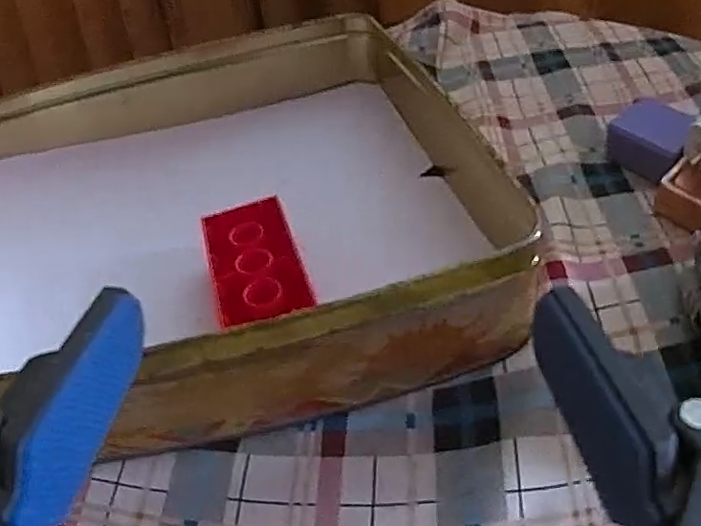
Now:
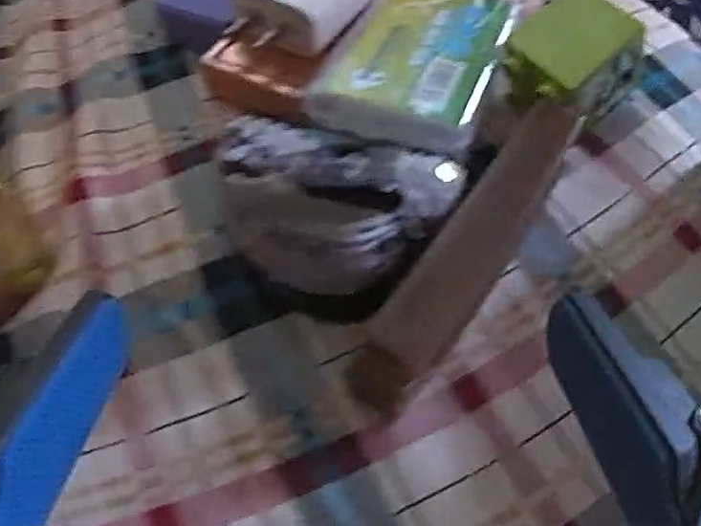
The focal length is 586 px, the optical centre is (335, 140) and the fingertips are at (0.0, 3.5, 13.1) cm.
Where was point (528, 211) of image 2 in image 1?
out of view
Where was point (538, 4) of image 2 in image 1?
out of view
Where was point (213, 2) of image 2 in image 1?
[660, 133]
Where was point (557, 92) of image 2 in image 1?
out of view
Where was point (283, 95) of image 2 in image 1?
out of view
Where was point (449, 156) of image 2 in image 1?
out of view
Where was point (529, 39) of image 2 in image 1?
out of view
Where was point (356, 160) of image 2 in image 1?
out of view
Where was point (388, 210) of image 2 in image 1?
out of view
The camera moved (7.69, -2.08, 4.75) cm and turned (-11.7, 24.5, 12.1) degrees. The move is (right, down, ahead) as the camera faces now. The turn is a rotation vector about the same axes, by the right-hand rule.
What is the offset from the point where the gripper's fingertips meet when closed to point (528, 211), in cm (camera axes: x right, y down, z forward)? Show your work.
In image 1: out of view, so can't triangulate
Estimated depth ~ 14.2 cm
Right of the camera ~ 4.9 cm
Down from the camera ~ 1.8 cm
Offset = (right, down, depth) - fingertips = (4.9, 1.8, 14.2) - (0.0, 3.5, 13.1) = (4.9, -1.7, 1.1) cm
Between the fingers? maybe
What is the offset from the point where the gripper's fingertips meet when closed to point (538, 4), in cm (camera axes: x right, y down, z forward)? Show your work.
In image 1: out of view, so can't triangulate
Estimated depth ~ 23.0 cm
Right of the camera ~ 8.5 cm
Down from the camera ~ -5.7 cm
Offset = (right, down, depth) - fingertips = (8.5, -5.7, 23.0) - (0.0, 3.5, 13.1) = (8.5, -9.2, 9.9) cm
Between the fingers? no
